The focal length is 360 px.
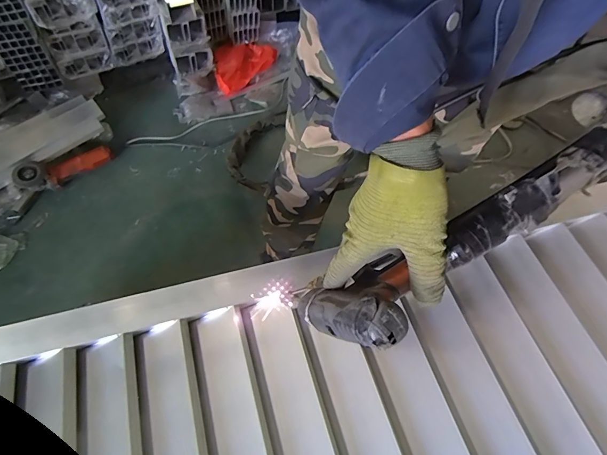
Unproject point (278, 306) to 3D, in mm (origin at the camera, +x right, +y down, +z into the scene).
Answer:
(-36, 110, 510)

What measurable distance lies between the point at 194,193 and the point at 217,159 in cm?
14.7

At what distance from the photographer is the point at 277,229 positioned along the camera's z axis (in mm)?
846

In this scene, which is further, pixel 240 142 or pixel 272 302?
pixel 240 142

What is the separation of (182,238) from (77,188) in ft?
1.288

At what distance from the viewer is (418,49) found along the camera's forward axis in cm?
29.5

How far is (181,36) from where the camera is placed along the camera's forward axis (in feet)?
3.834

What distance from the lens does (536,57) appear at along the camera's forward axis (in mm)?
451

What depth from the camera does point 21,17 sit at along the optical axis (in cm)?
98.7

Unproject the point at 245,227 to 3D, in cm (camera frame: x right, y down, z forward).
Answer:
(-17.6, -0.1, 108.7)

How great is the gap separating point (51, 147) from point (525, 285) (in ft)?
4.113

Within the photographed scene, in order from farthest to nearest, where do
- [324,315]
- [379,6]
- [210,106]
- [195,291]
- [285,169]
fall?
[210,106]
[285,169]
[195,291]
[324,315]
[379,6]

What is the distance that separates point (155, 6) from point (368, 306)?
1.254 metres

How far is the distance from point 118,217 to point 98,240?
3.68 inches

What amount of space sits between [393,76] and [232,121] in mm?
1078

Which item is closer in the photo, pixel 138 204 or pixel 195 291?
pixel 195 291

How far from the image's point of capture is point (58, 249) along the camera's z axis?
3.233 ft

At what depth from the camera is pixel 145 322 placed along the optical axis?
1.589 feet

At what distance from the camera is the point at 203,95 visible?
4.340 feet

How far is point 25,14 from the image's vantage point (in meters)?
0.983

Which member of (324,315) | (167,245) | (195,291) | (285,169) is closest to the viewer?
(324,315)

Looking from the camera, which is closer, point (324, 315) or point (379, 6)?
point (379, 6)

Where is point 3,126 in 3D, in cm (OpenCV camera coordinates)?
(-99.2, -33.5, 111.6)
